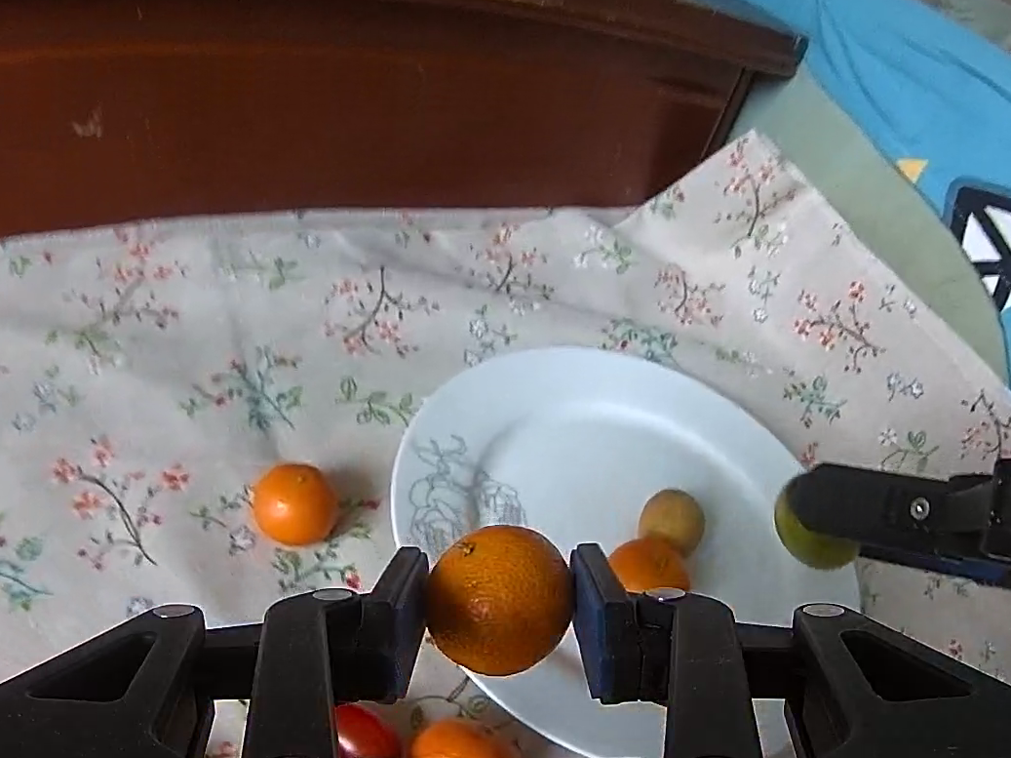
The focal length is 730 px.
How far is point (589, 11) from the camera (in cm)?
32.3
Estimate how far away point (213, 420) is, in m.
0.271
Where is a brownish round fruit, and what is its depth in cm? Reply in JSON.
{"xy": [672, 520], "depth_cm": 27.2}
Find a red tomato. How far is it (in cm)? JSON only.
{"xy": [365, 733], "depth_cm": 19.1}
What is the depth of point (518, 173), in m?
0.406
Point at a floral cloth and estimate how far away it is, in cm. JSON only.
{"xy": [16, 379], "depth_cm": 25.3}
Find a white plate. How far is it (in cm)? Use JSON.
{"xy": [581, 438], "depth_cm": 32.2}
